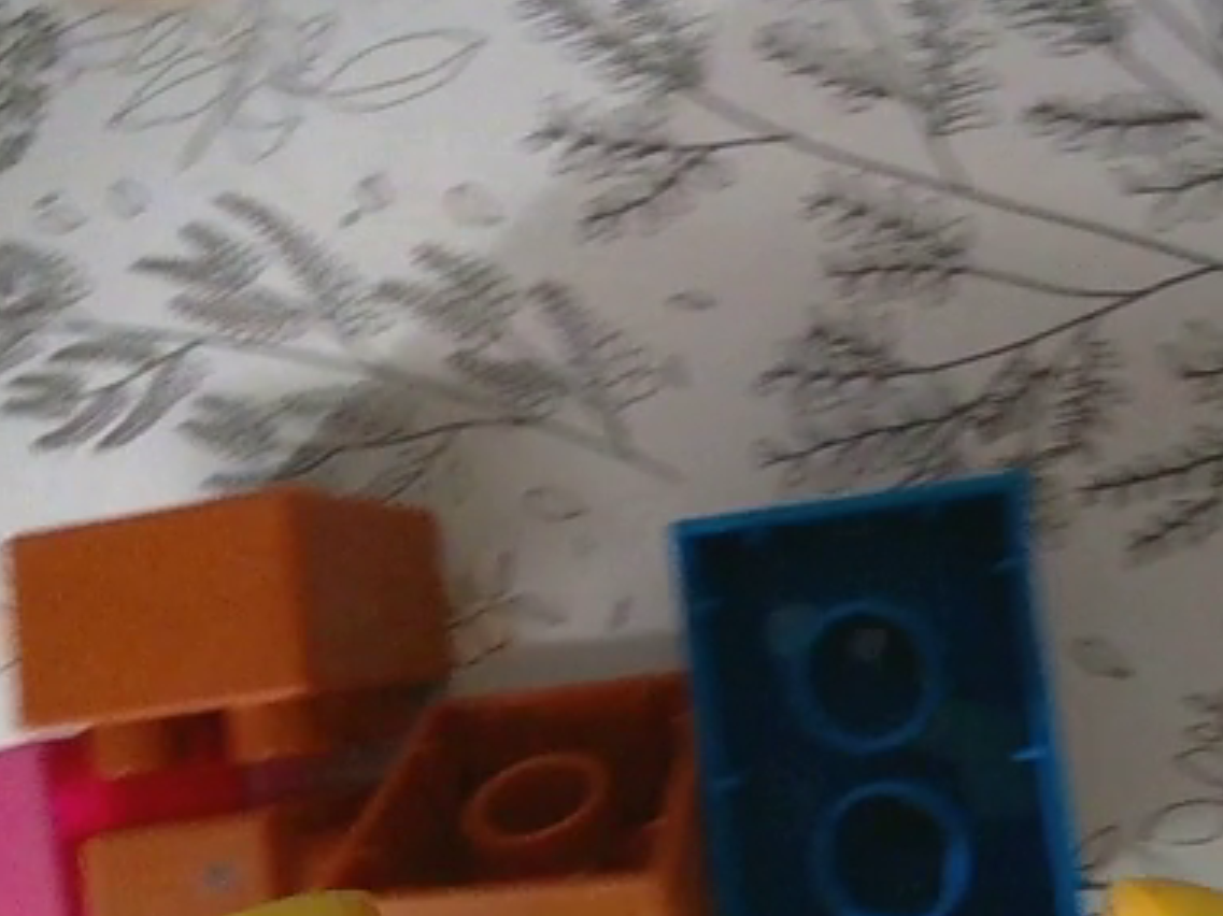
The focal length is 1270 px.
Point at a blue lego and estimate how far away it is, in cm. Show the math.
Position in the image: (889, 804)
Edges: (704, 799), (1056, 754)
Size in the image = sqrt((1056 - 704)^2 + (799 - 754)^2) = 355 px
True size: about 3.1 cm
Depth = focal length * true size / size in the image = 1270 * 3.1 / 355 = 11.1 cm
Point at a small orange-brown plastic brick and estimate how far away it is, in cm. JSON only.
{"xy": [530, 830], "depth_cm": 11.8}
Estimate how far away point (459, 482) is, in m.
0.145
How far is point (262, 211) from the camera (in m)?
0.155
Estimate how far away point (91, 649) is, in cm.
11.8
